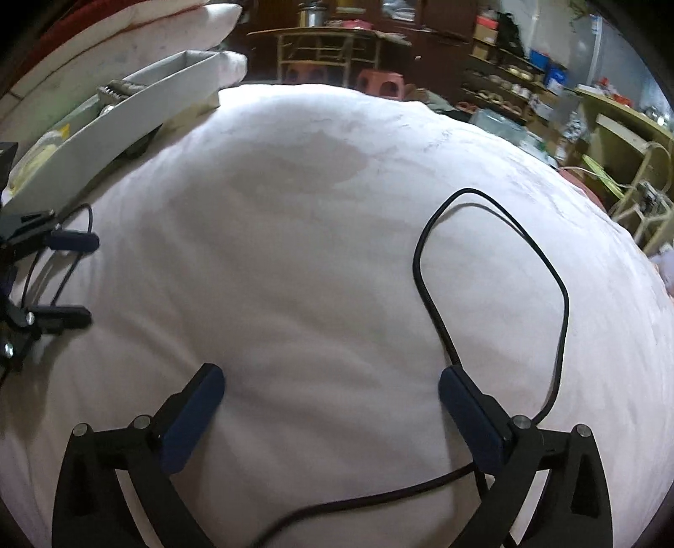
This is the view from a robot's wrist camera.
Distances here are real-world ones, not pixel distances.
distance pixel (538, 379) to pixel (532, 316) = 1.8 in.
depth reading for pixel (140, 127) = 7.3 in.
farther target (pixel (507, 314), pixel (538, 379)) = Pixel (507, 314).
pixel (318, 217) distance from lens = 6.7 in.
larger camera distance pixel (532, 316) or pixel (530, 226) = Pixel (530, 226).
